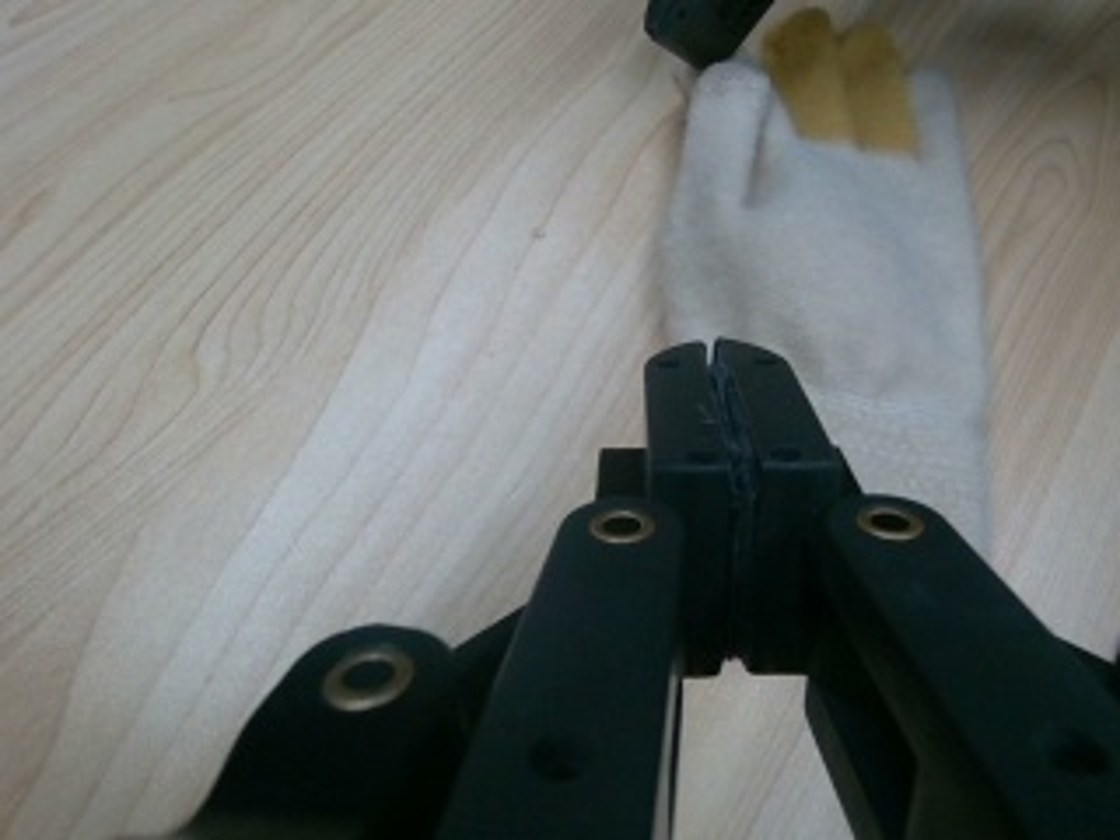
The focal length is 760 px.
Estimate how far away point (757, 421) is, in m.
0.093
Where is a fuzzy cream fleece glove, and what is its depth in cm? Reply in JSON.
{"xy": [820, 267], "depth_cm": 18.3}
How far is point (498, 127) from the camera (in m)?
0.233
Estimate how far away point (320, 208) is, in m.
0.215
